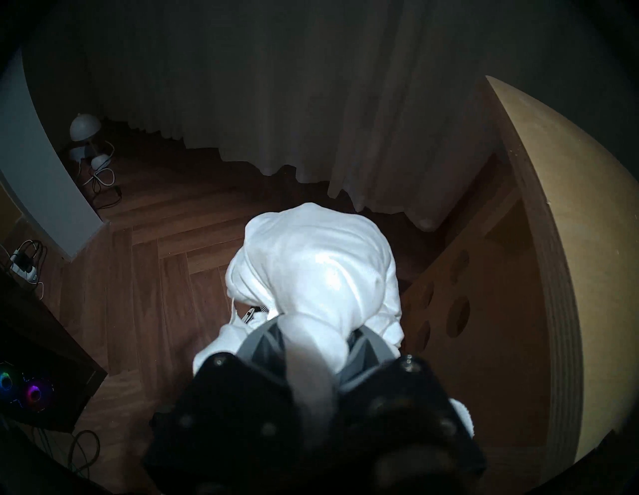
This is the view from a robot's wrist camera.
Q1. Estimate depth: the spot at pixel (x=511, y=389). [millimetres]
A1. 170 mm.

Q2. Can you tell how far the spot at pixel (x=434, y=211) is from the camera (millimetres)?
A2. I'd say 1051 mm.

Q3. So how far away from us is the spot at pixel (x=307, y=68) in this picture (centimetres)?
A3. Estimated at 81.4 cm.

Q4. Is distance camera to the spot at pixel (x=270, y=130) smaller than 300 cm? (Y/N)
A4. Y

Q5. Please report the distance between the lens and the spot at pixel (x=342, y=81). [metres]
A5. Approximately 0.819 m.

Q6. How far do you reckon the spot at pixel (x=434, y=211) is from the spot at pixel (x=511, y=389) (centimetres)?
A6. Best guess: 99.2 cm.

